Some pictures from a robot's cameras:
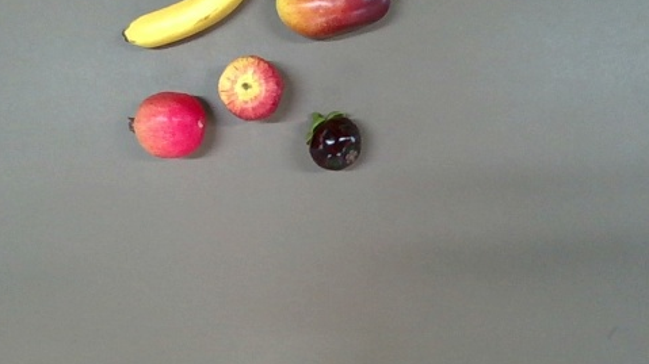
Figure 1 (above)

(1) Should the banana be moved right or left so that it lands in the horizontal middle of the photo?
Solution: Right.
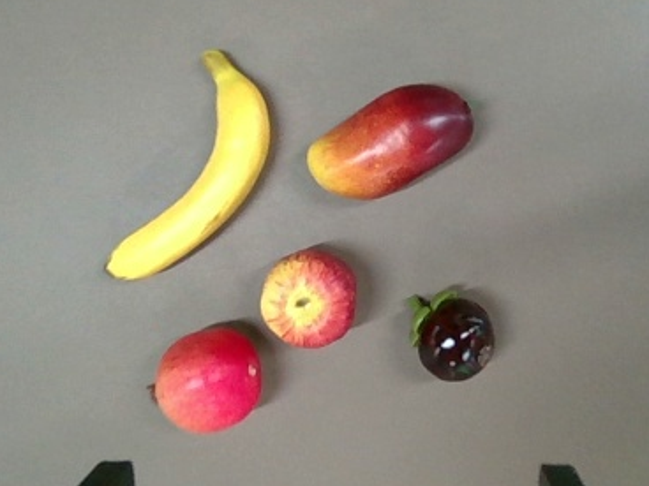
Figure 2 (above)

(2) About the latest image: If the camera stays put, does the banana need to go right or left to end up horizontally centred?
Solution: Right.
